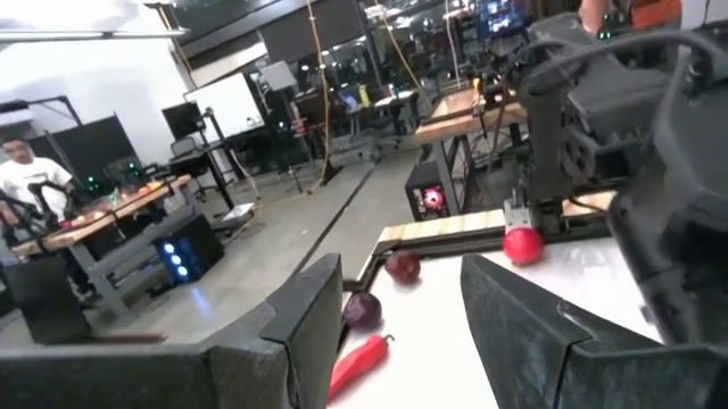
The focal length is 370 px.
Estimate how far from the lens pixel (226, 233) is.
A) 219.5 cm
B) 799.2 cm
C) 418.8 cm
C
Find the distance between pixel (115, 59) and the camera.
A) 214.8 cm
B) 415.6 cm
B
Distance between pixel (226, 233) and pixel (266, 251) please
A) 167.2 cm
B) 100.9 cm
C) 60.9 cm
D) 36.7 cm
B
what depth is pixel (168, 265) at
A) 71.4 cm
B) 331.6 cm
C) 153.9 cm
B
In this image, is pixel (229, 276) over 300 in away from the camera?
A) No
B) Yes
A
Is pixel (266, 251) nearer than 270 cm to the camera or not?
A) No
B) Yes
A
